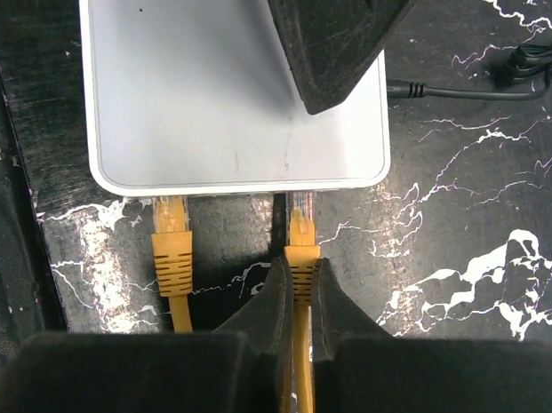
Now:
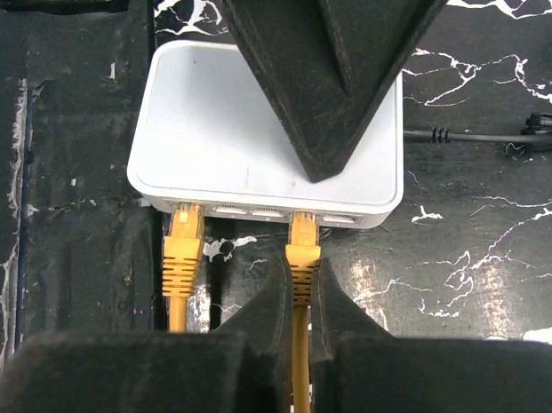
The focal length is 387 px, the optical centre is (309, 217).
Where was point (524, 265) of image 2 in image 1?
[469, 192]
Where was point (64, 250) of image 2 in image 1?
out of view
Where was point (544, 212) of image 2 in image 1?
[487, 134]
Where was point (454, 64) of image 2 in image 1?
out of view
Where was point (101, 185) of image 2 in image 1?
out of view
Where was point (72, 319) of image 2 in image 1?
out of view
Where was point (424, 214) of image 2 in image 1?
hidden
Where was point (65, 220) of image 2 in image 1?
out of view
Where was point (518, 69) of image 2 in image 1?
out of view
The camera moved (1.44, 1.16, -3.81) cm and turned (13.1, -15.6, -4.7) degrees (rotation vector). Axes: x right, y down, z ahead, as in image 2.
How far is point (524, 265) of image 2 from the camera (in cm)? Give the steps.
Same point in image 1: (469, 192)
Lens distortion: small
Without the rotation = (469, 192) rotated by (-13.1, 15.6, 4.7) degrees = (615, 306)
Disparity in x = 615 - 524 = 91 px
Pixels from centre = 615 - 309 = 306 px
Depth = (focal length * move right - pixels from centre * move ahead) / disparity = (387 * 1.44 - 306 * (-3.81)) / 91 = (557.28 - (-1165.86)) / 91 = 1723.14 / 91 = 18.9 cm
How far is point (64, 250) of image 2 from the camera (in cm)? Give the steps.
Same point in image 1: out of view, so can't triangulate
Estimated depth ~ 18.5 cm
